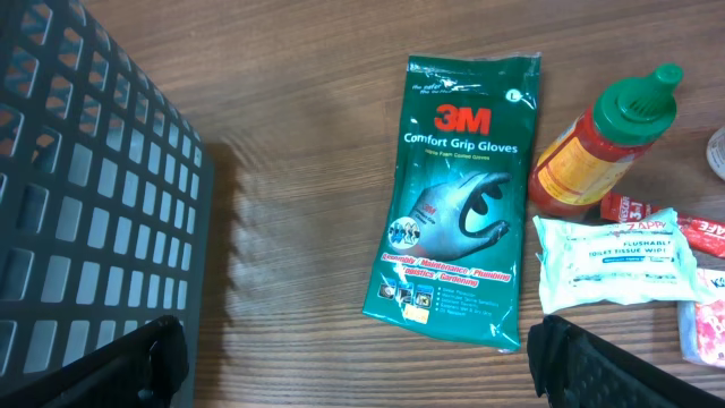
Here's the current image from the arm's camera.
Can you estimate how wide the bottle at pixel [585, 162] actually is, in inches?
1.7 inches
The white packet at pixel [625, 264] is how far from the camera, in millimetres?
296 millimetres
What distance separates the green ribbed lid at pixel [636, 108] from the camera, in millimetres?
210 millimetres
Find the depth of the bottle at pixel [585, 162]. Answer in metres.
0.257 metres
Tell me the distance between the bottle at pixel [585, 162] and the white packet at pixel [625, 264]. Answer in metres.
0.104 metres
